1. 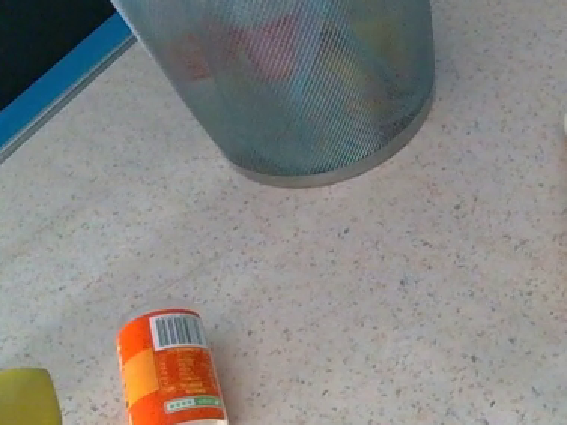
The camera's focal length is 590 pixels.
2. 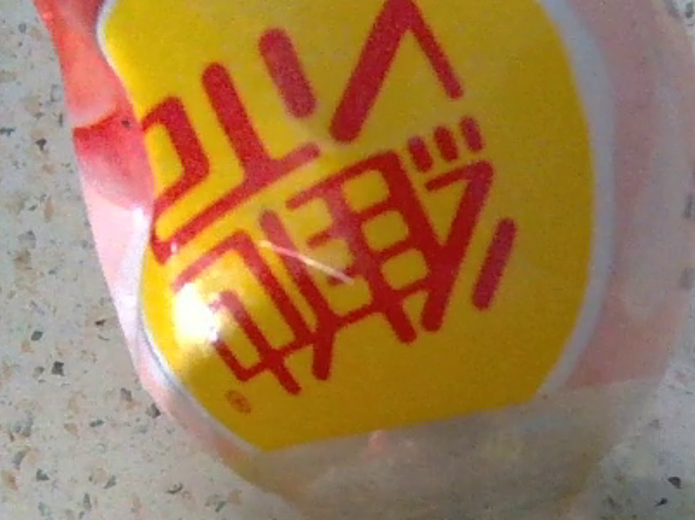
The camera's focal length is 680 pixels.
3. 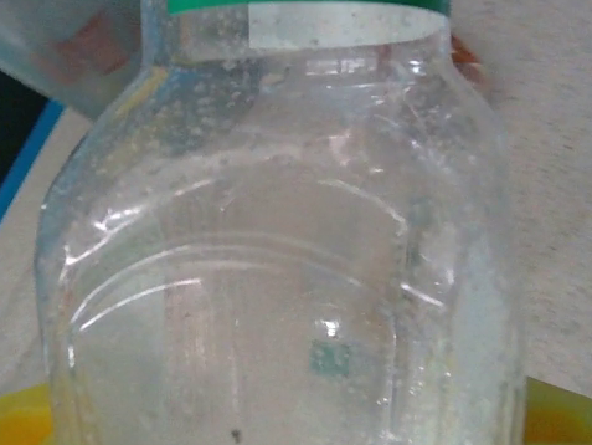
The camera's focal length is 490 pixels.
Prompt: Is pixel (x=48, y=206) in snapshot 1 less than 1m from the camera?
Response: yep

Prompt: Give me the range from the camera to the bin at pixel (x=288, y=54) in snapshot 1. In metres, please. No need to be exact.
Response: About 0.37m.

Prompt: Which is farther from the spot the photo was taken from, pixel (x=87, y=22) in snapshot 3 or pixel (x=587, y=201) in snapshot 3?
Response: Pixel (x=87, y=22) in snapshot 3 is the more distant one.

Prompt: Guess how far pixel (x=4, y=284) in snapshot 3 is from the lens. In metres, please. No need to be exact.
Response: Depth: 0.58m.

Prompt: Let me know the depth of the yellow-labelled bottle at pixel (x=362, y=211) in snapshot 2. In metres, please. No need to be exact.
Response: About 0.05m from the camera.

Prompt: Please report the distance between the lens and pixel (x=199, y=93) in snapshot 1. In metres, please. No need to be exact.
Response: Somewhere near 0.42m.

